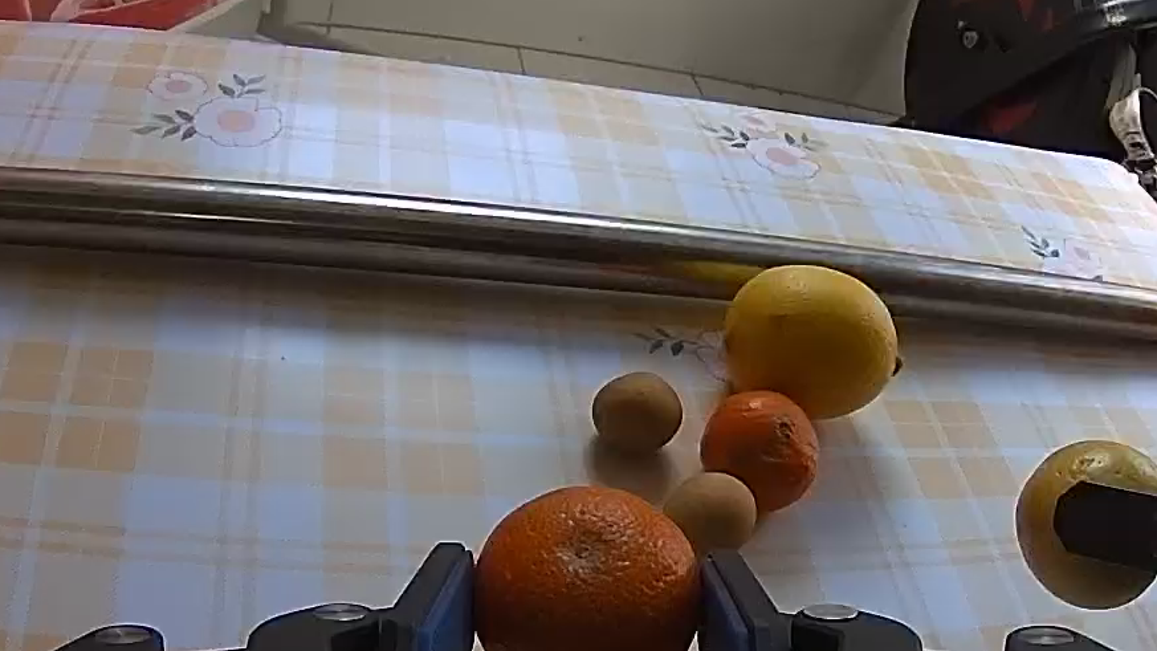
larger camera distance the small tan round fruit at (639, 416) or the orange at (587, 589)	the small tan round fruit
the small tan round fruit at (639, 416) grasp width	3 cm
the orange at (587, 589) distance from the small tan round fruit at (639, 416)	19 cm
